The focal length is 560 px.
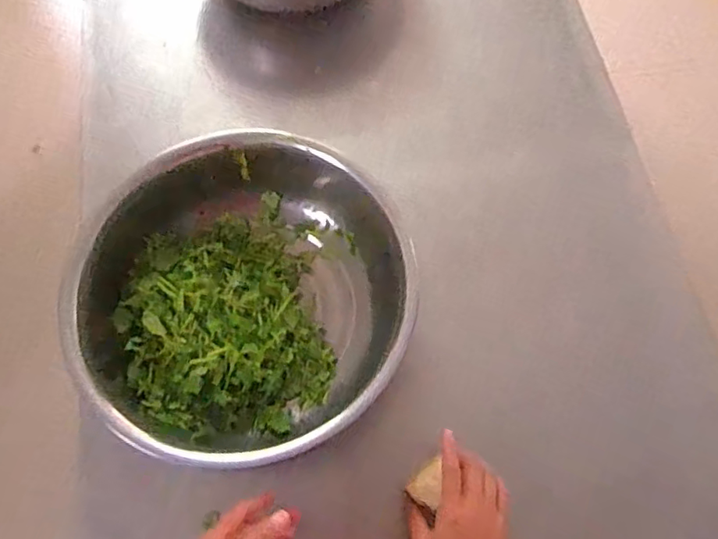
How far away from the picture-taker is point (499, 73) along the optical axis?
0.868 m

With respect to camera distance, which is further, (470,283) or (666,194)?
(666,194)

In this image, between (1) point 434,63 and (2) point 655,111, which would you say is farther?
(2) point 655,111

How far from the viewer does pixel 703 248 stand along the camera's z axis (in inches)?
89.64

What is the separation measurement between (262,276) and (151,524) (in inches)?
12.24

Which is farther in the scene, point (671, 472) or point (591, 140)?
point (591, 140)

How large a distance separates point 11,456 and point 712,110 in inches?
102.55

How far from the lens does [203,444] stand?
63.1 cm

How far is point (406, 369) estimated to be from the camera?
748mm

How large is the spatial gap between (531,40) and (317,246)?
19.05 inches

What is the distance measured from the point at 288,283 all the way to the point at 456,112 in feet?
1.215

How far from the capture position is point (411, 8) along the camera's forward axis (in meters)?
0.901

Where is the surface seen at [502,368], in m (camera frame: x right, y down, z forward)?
(0.192, 0.132, 0.756)

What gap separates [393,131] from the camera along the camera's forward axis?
829 millimetres

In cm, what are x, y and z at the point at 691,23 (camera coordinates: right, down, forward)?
(123.9, -91.6, 210.7)

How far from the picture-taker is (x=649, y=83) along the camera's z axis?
225.3 centimetres

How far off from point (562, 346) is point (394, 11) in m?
0.572

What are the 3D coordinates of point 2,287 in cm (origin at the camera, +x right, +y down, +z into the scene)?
(-105.1, 5.2, 166.5)

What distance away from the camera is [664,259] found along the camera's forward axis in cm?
72.5

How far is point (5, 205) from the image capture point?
1661mm

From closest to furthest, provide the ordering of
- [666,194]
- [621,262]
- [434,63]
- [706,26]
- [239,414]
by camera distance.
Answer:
[239,414] → [621,262] → [434,63] → [706,26] → [666,194]

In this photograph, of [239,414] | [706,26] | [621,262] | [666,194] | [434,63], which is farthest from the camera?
[666,194]

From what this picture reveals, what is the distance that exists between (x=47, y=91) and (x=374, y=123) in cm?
131.7
